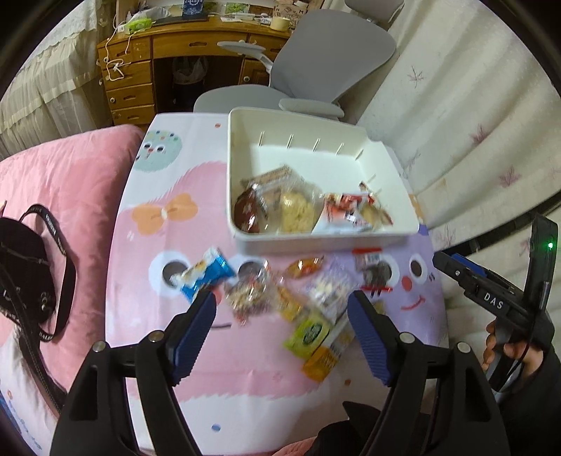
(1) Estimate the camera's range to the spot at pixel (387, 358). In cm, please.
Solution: 6.3 cm
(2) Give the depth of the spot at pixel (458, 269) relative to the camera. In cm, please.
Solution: 16.3 cm
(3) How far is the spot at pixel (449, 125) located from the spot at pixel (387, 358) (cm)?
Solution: 56.8 cm
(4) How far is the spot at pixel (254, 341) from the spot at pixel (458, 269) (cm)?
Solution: 26.5 cm
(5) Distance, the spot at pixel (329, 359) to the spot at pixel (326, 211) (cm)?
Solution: 20.8 cm
